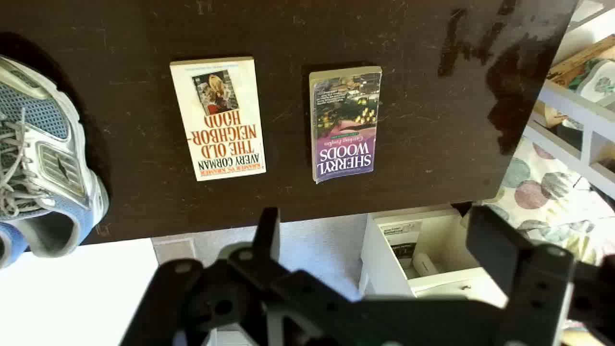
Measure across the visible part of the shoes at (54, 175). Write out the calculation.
True size ~ 23.8 cm
Endpoints: (54, 83), (54, 257)
Size in the image = 257 - 83 = 174 px
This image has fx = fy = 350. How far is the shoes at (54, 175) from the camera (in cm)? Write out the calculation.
Distance = focal length * true size / size in the image = 350 * 23.8 / 174 = 47.9 cm
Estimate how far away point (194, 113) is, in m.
0.497
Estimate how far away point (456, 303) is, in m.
0.094
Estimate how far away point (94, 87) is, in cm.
45.9
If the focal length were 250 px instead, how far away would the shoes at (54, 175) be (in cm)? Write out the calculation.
Distance = focal length * true size / size in the image = 250 * 23.8 / 174 = 34.2 cm
